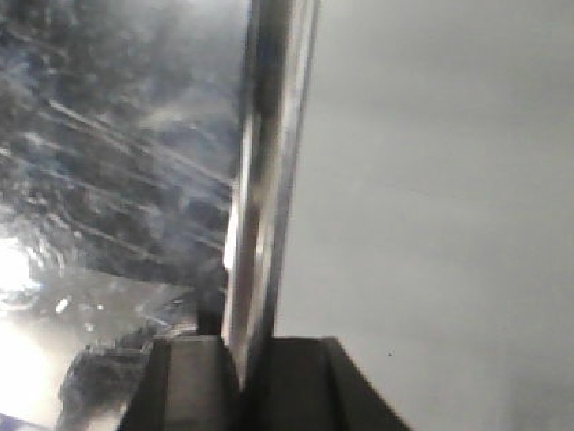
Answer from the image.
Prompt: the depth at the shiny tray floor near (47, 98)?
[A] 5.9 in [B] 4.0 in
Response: [A] 5.9 in

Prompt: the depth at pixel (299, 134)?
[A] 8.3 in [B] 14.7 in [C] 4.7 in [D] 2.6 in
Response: [B] 14.7 in

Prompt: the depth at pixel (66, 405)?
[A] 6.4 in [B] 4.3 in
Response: [A] 6.4 in

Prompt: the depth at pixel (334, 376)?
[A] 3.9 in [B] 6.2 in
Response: [A] 3.9 in

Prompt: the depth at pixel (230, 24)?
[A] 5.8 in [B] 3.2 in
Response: [A] 5.8 in

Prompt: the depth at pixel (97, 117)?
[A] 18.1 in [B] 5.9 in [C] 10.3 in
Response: [B] 5.9 in

